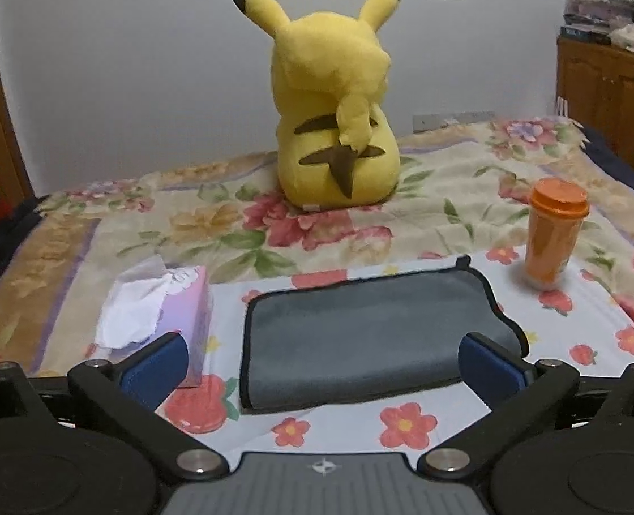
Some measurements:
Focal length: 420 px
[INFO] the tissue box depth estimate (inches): 17.3
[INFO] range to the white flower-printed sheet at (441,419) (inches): 14.7
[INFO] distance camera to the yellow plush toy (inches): 27.2
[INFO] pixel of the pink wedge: No pink wedge in view.
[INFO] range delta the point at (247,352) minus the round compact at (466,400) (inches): No round compact in this image.
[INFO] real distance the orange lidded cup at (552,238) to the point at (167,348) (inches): 19.0
